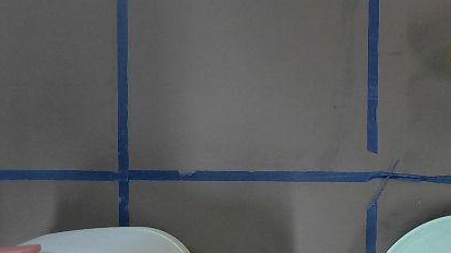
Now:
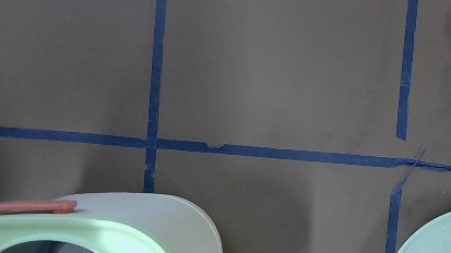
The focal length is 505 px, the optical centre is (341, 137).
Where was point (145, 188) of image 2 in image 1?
[121, 220]
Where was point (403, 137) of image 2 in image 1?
[374, 151]
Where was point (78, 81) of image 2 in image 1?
[45, 118]
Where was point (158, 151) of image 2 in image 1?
[131, 182]
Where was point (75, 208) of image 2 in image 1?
[40, 252]
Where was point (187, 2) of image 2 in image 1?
[148, 32]
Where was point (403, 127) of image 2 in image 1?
[374, 140]
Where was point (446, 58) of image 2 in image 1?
[411, 68]
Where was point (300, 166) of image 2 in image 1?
[274, 187]
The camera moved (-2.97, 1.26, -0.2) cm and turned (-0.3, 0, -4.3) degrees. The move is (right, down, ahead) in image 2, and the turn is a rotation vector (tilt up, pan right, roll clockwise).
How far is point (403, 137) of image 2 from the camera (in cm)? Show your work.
Same point in image 1: (374, 151)
Lens distortion: small
Without the rotation = (374, 151) rotated by (0.3, 0, 4.3) degrees = (373, 151)
Disparity in x = 373 - 403 = -30 px
Pixels from centre = 373 - 341 = 32 px
Depth = (focal length * move right - pixels from centre * move ahead) / disparity = (505 * (-2.97) - 32 * (-0.2)) / (-30) = (-1499.85 - (-6.4)) / (-30) = -1493.45 / (-30) = 49.8 cm
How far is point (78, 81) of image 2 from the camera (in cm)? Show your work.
Same point in image 1: (45, 118)
Lens distortion: small
Without the rotation = (45, 118) rotated by (0.3, 0, 4.3) degrees = (47, 93)
Disparity in x = 47 - 78 = -31 px
Pixels from centre = 47 - 341 = -294 px
Depth = (focal length * move right - pixels from centre * move ahead) / disparity = (505 * (-2.97) - (-294) * (-0.2)) / (-31) = (-1499.85 - 58.8) / (-31) = -1558.65 / (-31) = 50.3 cm
